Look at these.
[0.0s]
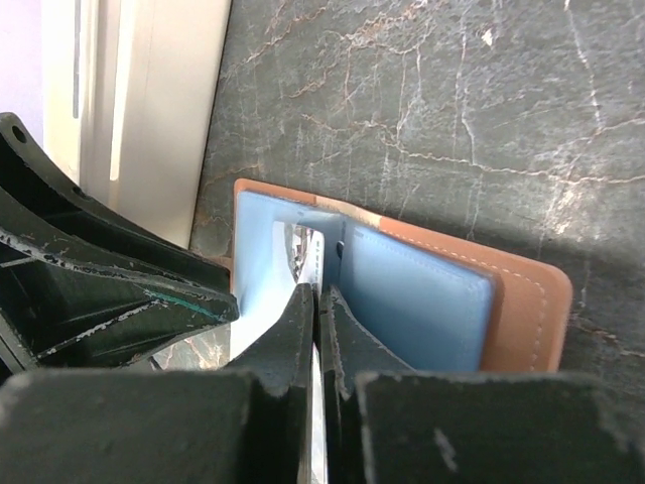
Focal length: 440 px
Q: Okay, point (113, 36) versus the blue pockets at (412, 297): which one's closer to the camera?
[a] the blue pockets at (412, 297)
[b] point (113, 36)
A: [a]
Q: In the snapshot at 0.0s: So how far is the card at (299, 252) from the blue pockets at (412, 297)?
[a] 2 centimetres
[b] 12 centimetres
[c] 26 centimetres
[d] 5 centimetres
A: [d]
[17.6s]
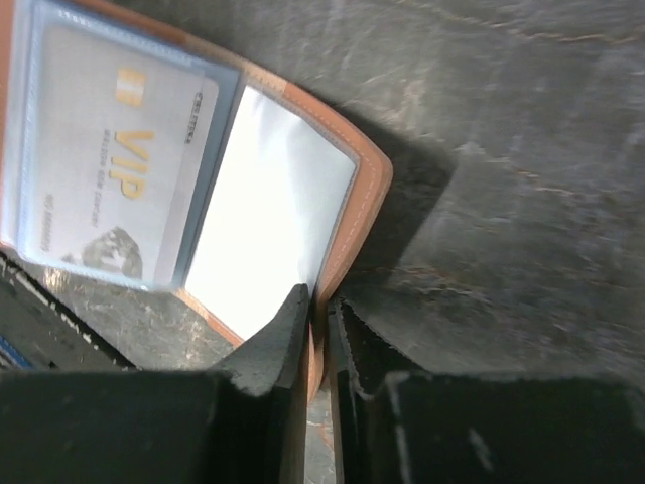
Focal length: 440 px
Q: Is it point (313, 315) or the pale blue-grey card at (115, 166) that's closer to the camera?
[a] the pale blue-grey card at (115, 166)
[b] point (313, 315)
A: [b]
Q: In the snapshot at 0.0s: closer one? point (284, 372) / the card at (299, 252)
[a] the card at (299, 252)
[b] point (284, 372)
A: [b]
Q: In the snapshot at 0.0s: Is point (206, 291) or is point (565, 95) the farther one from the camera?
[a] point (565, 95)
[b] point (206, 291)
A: [b]
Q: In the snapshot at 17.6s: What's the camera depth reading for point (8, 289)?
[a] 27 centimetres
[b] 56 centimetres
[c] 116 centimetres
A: [a]
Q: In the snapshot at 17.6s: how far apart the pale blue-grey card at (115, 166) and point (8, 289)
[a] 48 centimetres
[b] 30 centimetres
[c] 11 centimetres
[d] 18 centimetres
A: [d]
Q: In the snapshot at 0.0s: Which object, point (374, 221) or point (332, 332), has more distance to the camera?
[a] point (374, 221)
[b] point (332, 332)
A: [a]
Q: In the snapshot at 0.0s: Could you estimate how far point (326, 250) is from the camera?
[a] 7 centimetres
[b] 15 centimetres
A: [b]
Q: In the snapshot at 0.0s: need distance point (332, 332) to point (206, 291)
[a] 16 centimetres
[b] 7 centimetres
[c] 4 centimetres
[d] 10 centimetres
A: [d]
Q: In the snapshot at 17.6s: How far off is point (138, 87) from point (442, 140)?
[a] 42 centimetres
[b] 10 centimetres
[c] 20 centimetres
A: [b]
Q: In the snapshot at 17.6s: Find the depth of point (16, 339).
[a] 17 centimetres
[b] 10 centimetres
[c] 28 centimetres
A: [c]
